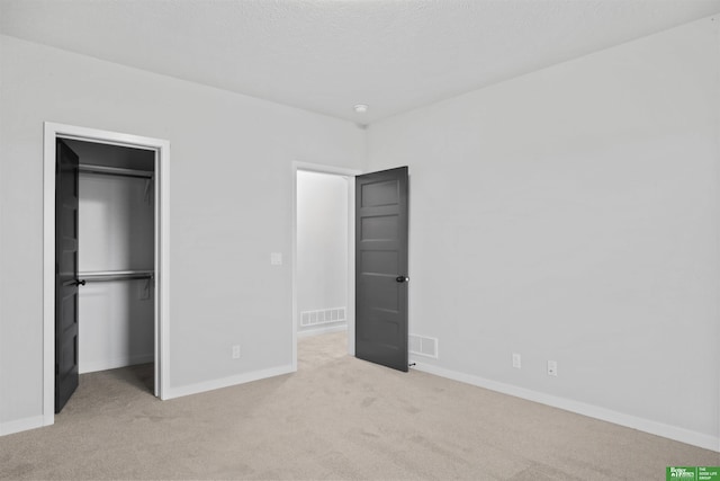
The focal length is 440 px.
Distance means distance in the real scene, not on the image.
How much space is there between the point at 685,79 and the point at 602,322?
1.71m

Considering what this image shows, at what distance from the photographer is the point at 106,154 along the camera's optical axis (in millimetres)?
4203

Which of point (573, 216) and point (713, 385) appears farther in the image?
point (573, 216)

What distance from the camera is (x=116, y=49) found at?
317cm

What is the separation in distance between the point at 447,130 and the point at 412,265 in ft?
4.54

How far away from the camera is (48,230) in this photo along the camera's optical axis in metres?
3.12

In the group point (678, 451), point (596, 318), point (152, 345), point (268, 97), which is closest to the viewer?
point (678, 451)

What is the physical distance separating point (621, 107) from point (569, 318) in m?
1.57

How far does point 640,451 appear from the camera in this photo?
8.80 ft

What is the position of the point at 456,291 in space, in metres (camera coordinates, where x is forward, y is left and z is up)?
(4.16, -0.90, -0.48)

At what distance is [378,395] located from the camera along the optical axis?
12.1 ft

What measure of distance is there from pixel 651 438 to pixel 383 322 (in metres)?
2.47

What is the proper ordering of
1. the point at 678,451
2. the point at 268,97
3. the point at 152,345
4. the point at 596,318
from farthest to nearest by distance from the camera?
1. the point at 152,345
2. the point at 268,97
3. the point at 596,318
4. the point at 678,451

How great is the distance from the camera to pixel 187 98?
3797mm

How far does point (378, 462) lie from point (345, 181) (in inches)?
182

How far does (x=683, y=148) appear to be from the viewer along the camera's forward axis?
287cm

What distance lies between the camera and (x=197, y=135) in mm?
3846

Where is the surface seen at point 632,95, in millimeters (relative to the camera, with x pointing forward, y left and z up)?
(3084, -1899, 1010)

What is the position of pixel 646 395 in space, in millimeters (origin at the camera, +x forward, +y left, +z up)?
(2990, -1932, -1048)

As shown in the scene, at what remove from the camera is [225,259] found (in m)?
4.00

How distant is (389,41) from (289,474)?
2750mm

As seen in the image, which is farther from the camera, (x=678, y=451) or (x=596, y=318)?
(x=596, y=318)
